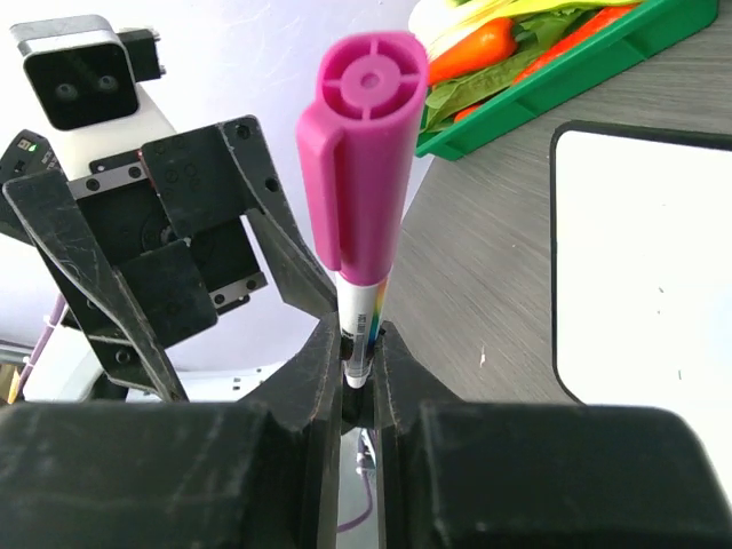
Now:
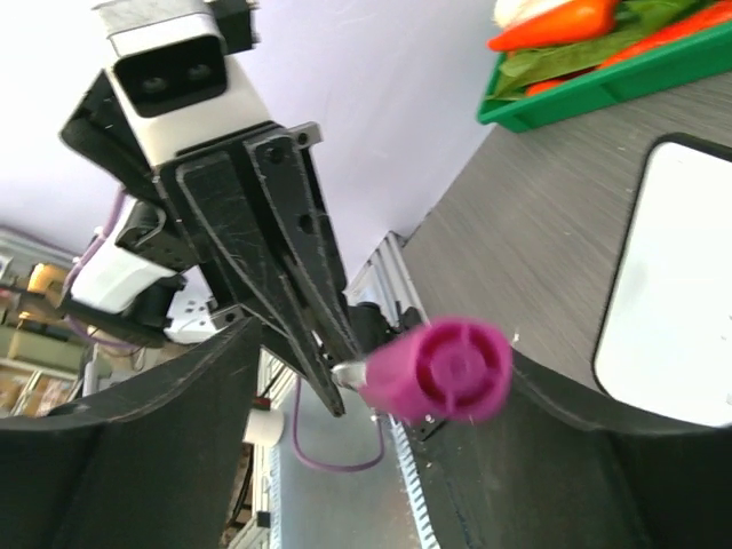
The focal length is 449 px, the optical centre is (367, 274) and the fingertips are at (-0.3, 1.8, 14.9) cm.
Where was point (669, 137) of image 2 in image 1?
[567, 126]
